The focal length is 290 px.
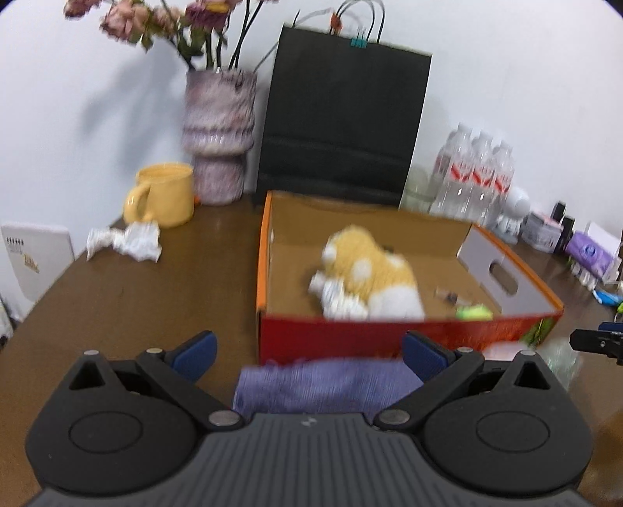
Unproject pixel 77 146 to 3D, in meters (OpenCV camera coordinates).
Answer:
(-0.582, -0.289, 0.510)

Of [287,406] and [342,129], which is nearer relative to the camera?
[287,406]

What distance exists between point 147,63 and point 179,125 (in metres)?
0.173

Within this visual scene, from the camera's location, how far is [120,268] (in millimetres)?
305

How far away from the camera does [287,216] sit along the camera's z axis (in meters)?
0.389

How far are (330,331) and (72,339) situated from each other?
0.797 feet

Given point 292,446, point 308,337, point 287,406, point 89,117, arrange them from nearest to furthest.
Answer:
point 292,446 → point 287,406 → point 308,337 → point 89,117

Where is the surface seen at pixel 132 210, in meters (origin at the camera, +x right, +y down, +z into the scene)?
(-0.244, -0.070, 0.341)

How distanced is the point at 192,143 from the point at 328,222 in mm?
267

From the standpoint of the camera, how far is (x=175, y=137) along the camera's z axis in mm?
532

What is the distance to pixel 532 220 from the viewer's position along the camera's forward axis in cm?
61.8

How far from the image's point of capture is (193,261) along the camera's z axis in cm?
34.2

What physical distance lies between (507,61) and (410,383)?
72.2 cm

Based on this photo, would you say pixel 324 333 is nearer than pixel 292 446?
No

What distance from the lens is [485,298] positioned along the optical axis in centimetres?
36.5

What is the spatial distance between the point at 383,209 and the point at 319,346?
256mm

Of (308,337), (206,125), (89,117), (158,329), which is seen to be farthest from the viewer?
(89,117)

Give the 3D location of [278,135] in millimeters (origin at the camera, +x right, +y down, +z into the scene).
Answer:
(-51, -205, 442)

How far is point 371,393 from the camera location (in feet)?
0.587

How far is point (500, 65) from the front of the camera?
446mm

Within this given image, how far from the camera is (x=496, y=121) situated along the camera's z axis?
0.522 meters

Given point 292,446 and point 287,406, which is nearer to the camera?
point 292,446

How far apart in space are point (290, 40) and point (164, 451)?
1.654 ft
